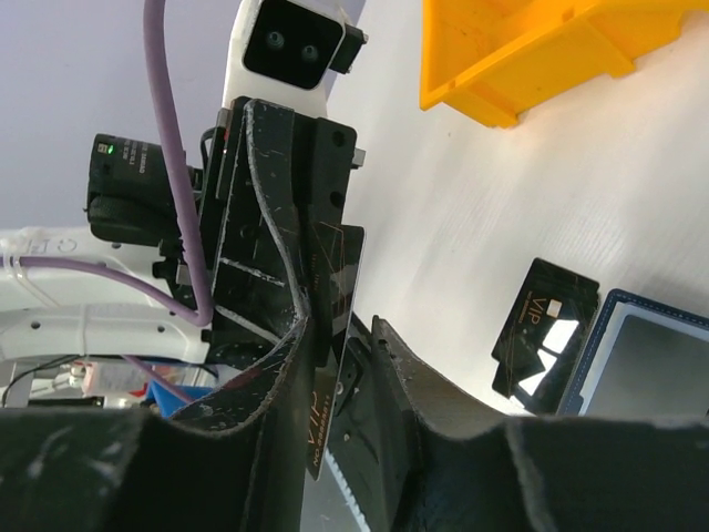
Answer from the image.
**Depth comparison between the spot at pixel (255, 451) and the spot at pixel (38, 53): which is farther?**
The spot at pixel (38, 53).

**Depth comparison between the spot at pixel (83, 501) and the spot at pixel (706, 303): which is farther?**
The spot at pixel (706, 303).

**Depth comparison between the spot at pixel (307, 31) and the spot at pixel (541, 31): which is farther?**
The spot at pixel (541, 31).

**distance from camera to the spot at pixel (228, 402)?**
About 3.1 inches.

